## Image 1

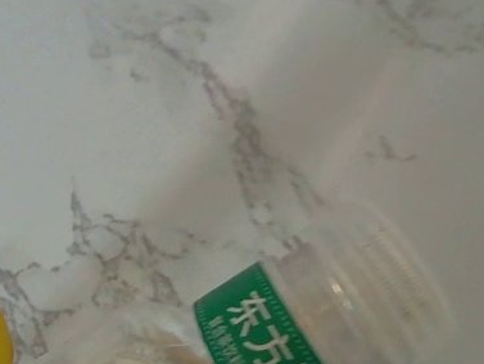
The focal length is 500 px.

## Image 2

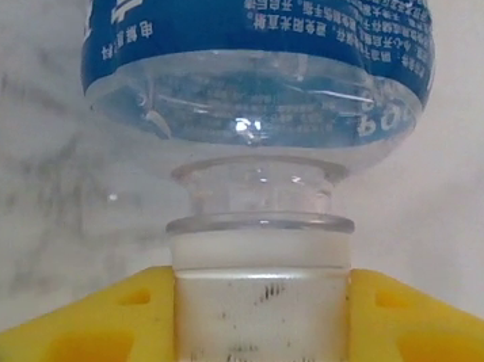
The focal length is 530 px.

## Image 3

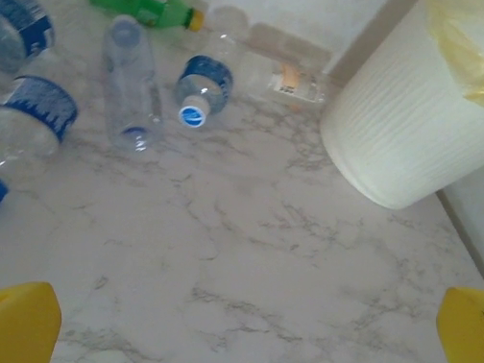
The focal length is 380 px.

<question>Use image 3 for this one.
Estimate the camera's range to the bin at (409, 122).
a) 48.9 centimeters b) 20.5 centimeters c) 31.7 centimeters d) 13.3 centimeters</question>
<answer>a</answer>
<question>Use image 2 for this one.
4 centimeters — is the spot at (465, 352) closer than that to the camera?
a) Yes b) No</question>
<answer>b</answer>
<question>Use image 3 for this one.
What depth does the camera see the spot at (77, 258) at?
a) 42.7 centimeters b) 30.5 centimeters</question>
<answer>b</answer>
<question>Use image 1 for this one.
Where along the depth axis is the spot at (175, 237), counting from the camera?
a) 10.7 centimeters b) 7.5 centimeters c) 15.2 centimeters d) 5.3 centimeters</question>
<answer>c</answer>
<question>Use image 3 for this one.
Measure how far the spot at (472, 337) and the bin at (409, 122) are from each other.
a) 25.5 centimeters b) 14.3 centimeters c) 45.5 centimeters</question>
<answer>c</answer>
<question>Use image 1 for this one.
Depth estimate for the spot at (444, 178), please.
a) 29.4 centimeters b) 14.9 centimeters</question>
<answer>b</answer>
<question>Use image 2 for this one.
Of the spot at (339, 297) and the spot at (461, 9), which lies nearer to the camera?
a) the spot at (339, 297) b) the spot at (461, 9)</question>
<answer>a</answer>
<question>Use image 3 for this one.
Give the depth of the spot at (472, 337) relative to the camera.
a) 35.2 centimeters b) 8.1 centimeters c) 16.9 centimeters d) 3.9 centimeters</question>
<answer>b</answer>
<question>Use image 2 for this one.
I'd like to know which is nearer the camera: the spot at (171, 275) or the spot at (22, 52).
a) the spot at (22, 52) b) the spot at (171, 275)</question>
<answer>b</answer>
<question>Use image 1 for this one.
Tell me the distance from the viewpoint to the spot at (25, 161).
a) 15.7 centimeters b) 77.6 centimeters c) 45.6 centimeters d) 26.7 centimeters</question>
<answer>a</answer>
